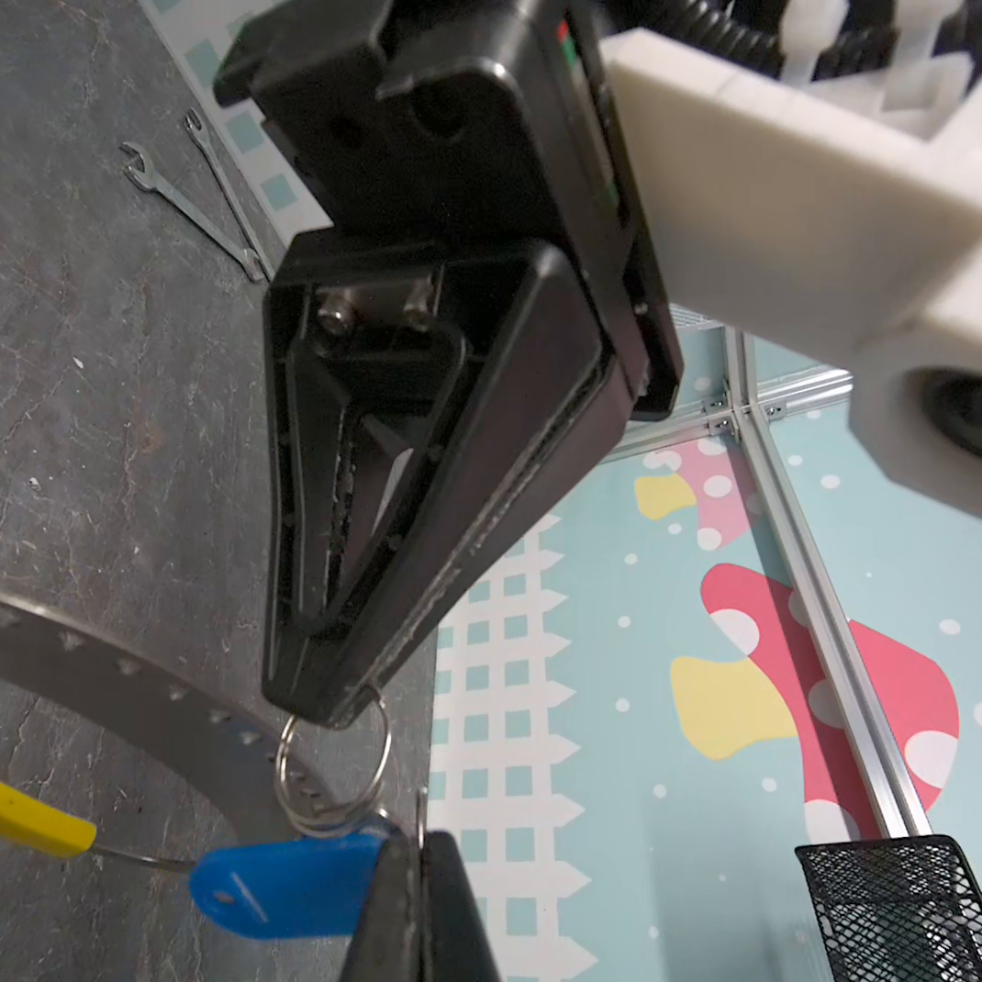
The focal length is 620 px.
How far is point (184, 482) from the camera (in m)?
0.420
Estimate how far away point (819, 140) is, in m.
0.077
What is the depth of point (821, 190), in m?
0.082
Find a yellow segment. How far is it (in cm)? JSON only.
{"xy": [730, 701], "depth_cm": 62.6}
